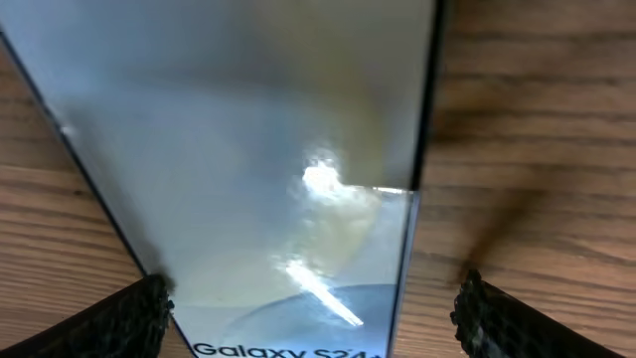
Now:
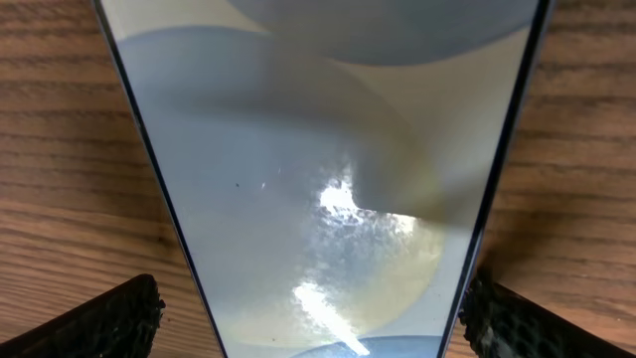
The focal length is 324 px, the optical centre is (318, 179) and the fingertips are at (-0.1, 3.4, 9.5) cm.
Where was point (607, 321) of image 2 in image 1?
[570, 260]
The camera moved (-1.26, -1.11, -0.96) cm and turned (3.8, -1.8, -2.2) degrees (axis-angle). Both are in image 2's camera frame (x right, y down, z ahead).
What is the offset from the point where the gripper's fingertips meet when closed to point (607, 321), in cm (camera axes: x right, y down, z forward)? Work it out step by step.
Match in image 1: (570, 260)
Lens distortion: small
Without the rotation = (570, 260) rotated by (-3.8, 1.8, 2.2) degrees = (588, 296)
Disparity in y = 296 - 321 = -25 px
Pixels from centre = 296 - 179 = 117 px
Depth = (focal length * move down - pixels from centre * move ahead) / disparity = (324 * (-1.11) - 117 * (-0.96)) / (-25) = (-359.64 - (-112.32)) / (-25) = -247.32 / (-25) = 9.9 cm
Right of the camera ≈ 9.0 cm
Down from the camera ≈ 4.4 cm
Offset = (right, down, depth) - fingertips = (9.0, 4.4, 9.9) - (-0.1, 3.4, 9.5) = (9.1, 1.0, 0.4) cm
Between the fingers? no
